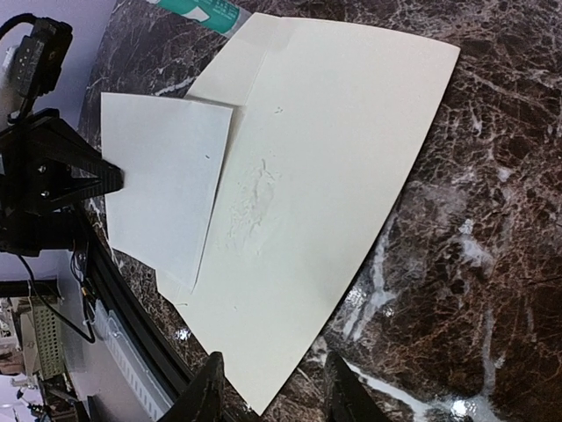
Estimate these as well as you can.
Which vertical direction in the image should the gripper move in to line up with the bottle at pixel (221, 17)?
A: up
B: down
A

which side of the image does the bottle need to move toward to line up with the gripper?
A: right
B: left
A

Does 20cm of forward motion overshoot the bottle, in terms of where the gripper's fingertips end up?
A: No
B: Yes
B

